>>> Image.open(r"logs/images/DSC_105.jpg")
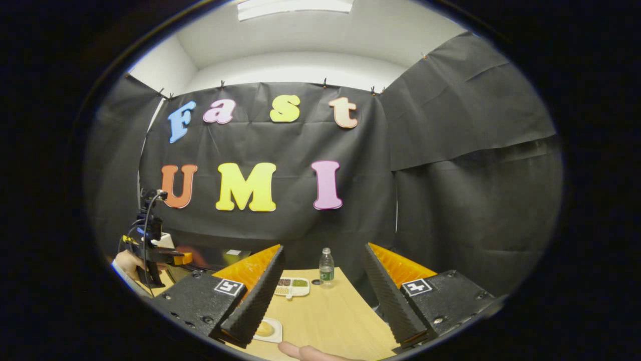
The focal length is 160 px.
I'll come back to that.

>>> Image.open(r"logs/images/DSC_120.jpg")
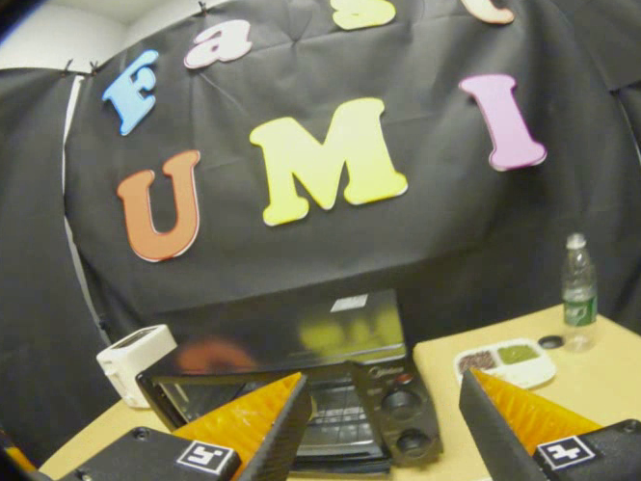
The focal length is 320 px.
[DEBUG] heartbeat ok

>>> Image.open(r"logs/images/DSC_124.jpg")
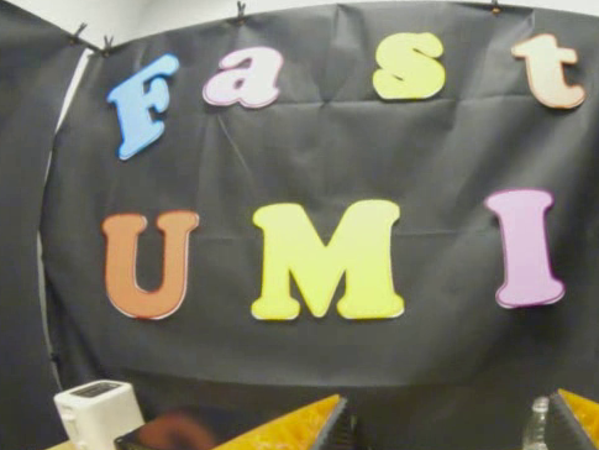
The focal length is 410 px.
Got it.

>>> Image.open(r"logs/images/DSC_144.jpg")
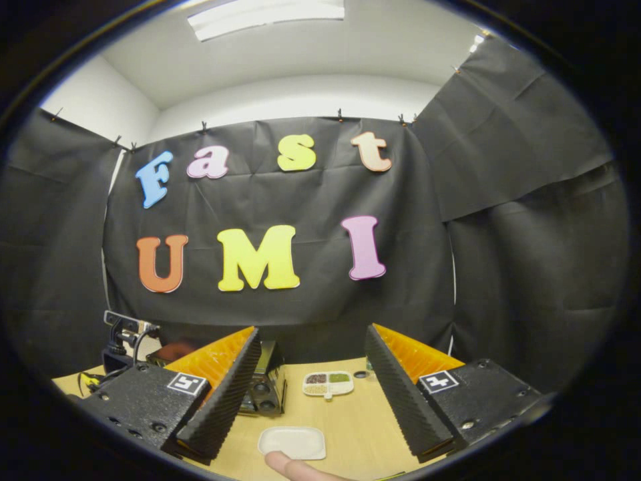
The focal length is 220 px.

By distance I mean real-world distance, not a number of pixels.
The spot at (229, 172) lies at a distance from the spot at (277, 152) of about 0.272 m.
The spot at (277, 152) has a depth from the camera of 1.013 m.
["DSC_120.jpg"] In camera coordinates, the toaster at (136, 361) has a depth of 0.641 m.
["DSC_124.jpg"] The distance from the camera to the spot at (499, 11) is 0.988 m.
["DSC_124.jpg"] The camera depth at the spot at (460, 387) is 0.793 m.
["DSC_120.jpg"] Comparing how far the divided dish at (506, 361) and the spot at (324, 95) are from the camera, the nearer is the divided dish at (506, 361).
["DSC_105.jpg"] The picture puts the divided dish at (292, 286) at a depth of 0.578 m.
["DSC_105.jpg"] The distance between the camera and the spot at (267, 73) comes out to 0.973 m.
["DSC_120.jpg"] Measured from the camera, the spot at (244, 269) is 0.798 m away.
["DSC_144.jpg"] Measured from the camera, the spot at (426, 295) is 0.921 m away.
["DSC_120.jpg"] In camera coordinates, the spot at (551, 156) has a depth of 0.627 m.
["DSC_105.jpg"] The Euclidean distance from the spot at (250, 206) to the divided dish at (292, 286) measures 0.539 m.
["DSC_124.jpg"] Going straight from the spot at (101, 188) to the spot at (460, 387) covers 1.151 m.
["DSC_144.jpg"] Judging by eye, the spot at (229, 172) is 0.955 m from the camera.
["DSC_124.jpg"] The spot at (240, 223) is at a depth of 1.002 m.
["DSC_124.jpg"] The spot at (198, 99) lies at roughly 1.089 m from the camera.
